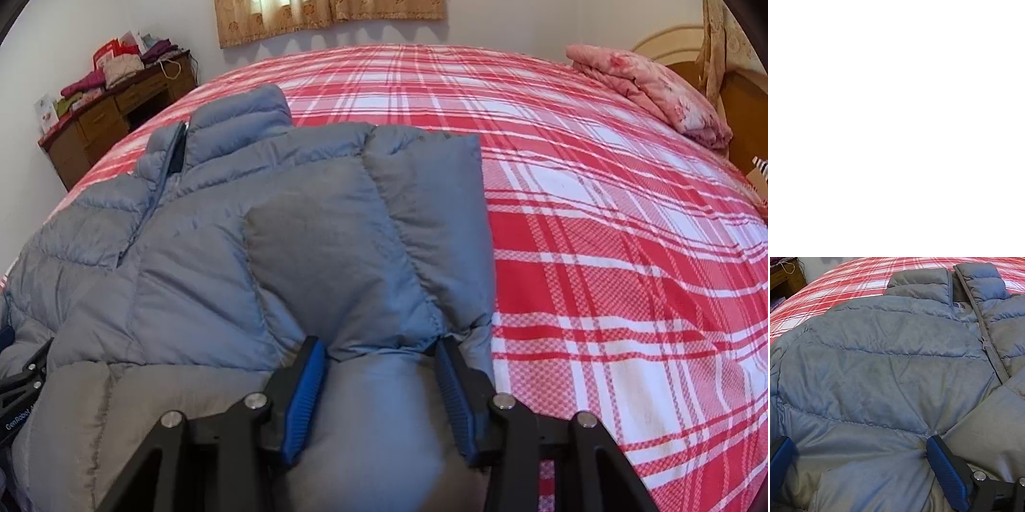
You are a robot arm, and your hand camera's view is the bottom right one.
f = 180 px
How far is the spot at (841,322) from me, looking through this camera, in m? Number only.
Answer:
0.158
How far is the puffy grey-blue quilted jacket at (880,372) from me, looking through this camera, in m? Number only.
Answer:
0.119
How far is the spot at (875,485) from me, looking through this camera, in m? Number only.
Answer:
0.074
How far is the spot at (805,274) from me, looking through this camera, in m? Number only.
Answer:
1.776
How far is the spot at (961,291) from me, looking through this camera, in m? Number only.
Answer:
0.212
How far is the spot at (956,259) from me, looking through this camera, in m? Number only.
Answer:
0.531
